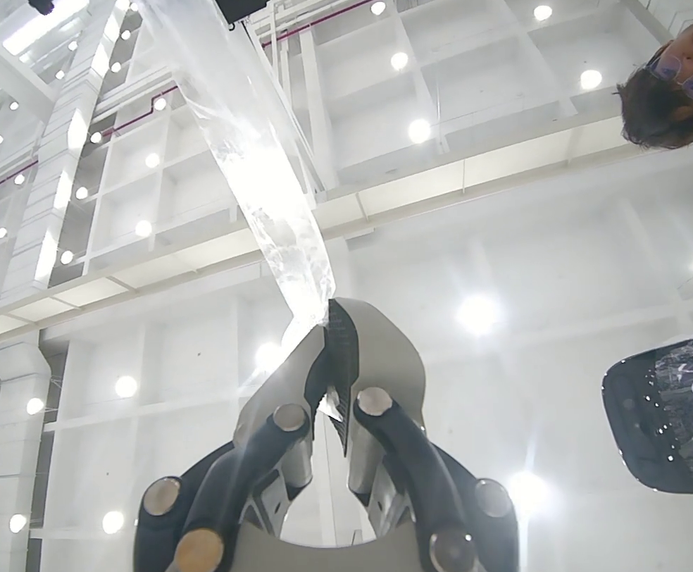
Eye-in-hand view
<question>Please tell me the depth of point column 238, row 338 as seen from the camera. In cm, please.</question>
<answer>About 369.0 cm</answer>
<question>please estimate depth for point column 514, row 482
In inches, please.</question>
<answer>About 105.6 in</answer>
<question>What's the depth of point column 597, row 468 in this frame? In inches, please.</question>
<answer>About 102.0 in</answer>
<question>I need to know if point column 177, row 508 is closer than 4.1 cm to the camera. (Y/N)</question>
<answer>N</answer>
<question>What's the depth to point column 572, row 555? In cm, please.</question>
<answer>About 247.2 cm</answer>
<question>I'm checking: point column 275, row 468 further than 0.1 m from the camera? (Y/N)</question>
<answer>N</answer>
